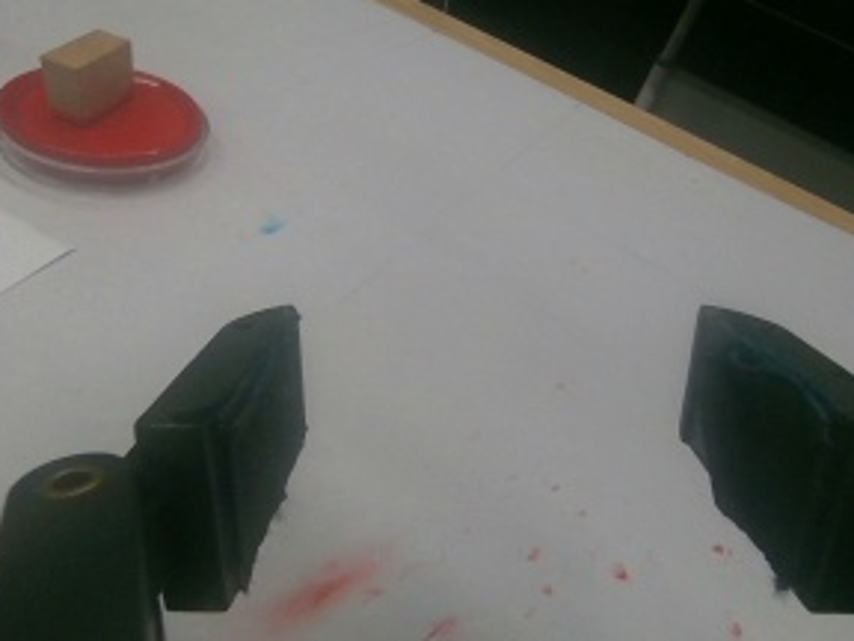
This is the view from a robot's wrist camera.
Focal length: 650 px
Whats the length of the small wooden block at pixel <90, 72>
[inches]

approx. 1.4 inches

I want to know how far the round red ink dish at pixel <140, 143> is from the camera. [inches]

approx. 9.9 inches

